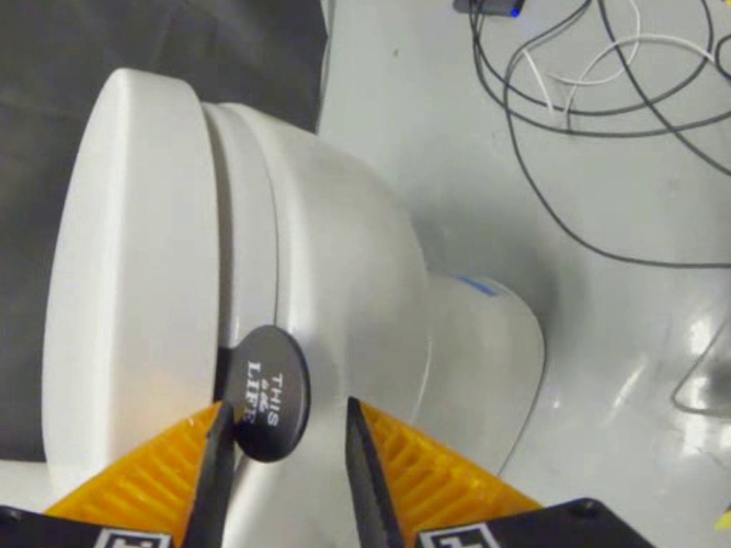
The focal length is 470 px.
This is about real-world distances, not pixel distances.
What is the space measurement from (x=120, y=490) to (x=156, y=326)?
0.204 feet

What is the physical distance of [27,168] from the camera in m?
0.516

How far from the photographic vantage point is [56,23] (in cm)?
50.6

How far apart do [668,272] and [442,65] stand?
1.373 ft

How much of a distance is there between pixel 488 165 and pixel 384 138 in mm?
198

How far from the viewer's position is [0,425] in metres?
0.491

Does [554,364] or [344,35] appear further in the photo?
[344,35]

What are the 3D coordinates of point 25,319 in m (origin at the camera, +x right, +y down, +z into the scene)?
(-0.469, 0.087, 0.528)

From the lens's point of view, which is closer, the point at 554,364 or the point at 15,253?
the point at 554,364

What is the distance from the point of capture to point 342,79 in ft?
2.413

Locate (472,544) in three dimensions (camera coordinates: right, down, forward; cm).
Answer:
(2.2, 5.8, 7.1)

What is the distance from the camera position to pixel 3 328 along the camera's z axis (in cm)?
50.4

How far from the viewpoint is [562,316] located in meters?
0.409

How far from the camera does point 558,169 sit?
1.405 ft

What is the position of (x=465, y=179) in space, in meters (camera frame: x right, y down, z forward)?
(0.118, -0.122, 0.522)

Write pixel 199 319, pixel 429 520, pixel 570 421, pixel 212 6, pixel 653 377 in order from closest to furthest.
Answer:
pixel 429 520
pixel 199 319
pixel 653 377
pixel 570 421
pixel 212 6

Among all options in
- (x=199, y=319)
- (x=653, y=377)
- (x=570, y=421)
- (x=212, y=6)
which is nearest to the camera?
(x=199, y=319)

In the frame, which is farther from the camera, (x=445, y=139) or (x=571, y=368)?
(x=445, y=139)

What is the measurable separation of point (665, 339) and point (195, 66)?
0.801m

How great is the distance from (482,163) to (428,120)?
0.403 ft

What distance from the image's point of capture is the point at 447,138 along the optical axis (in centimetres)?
55.0

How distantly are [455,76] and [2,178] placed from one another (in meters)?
0.639

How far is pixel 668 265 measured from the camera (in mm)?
337
